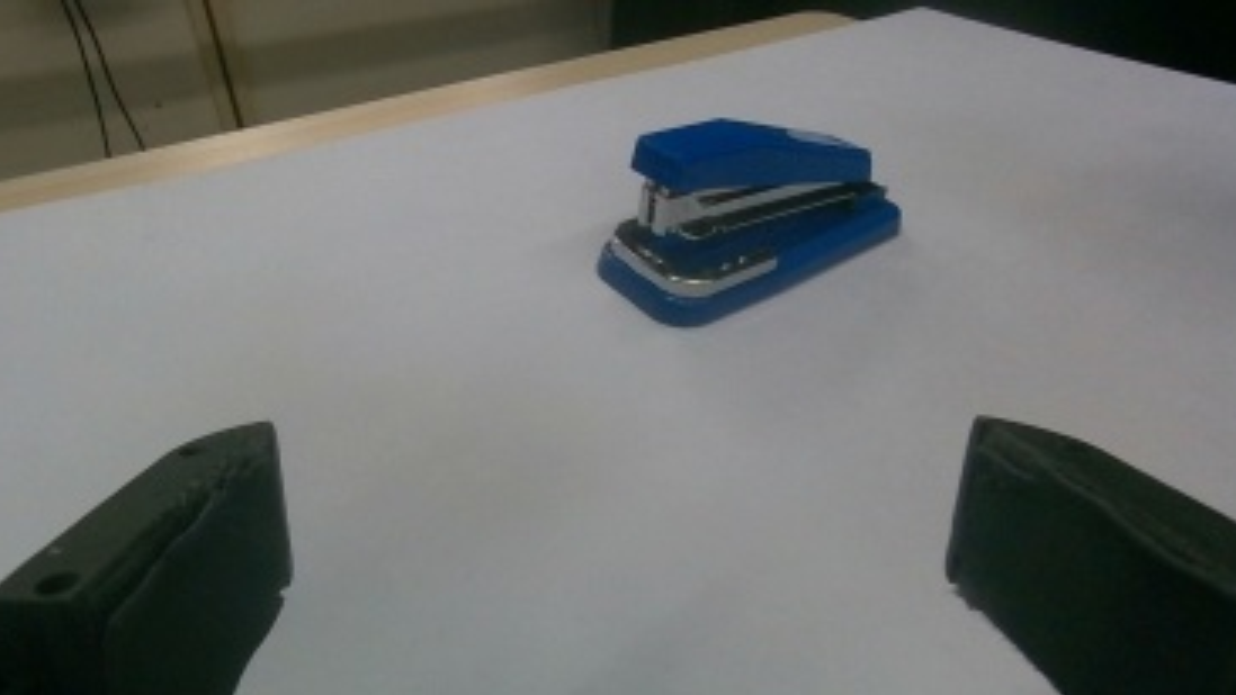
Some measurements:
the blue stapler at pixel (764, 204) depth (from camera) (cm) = 28.4
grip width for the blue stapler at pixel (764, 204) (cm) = 6.8
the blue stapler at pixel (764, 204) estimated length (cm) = 11.1
